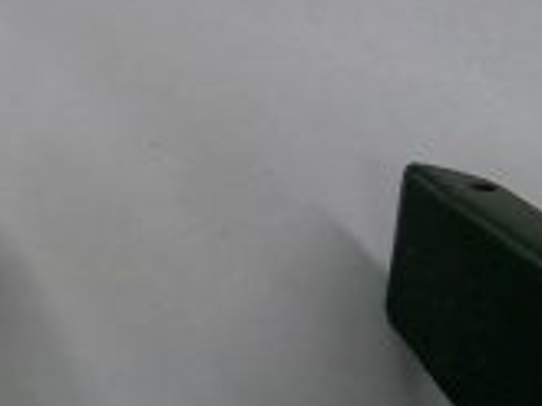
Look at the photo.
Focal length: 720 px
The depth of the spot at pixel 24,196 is 10.7 cm.
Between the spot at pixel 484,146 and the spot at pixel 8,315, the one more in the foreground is the spot at pixel 8,315.
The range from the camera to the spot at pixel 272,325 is 10.6 cm.
